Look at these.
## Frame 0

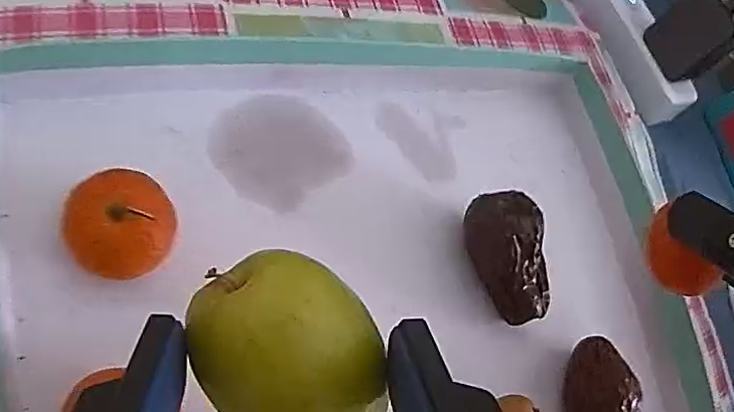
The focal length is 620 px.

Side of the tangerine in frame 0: left.
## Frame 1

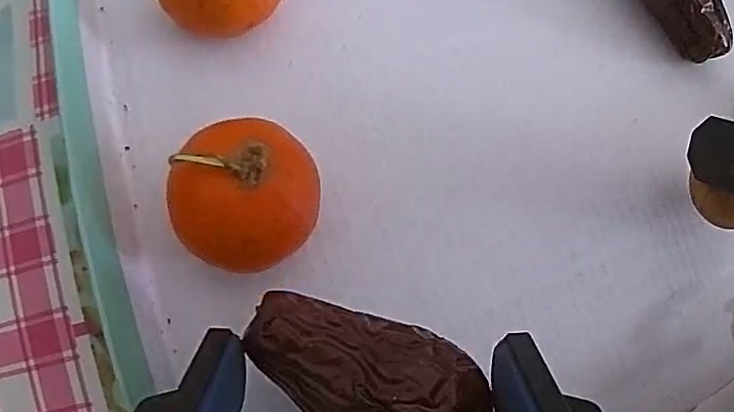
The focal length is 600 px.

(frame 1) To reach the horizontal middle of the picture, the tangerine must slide right.
